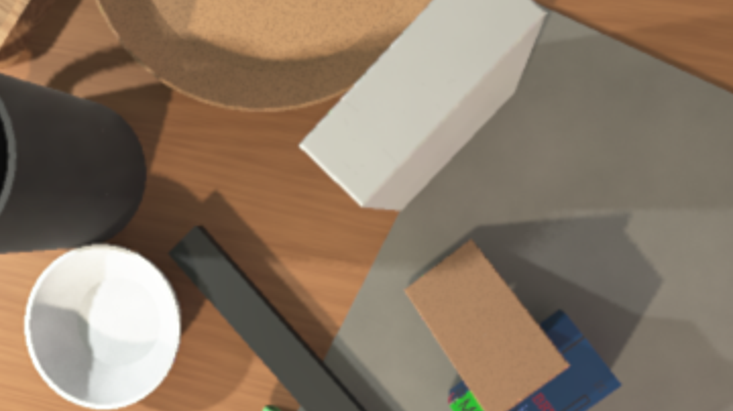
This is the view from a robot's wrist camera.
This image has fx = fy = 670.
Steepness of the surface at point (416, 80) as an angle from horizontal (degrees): 0 deg
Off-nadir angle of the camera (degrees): 8 deg
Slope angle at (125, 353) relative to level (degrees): 0 deg
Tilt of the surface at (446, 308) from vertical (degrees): 63 deg
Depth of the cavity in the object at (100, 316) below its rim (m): 0.02 m
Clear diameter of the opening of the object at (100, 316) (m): 0.08 m
